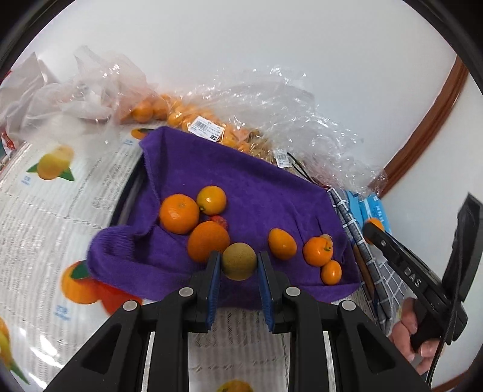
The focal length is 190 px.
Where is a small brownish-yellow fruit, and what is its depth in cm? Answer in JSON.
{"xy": [238, 260], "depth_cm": 11.0}
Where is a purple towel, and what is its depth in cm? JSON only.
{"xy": [141, 259], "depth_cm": 14.7}
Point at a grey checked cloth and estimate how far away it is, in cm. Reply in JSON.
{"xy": [386, 290], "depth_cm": 23.4}
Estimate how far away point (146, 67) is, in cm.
27.1
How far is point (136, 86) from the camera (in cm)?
21.6
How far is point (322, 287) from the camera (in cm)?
18.6
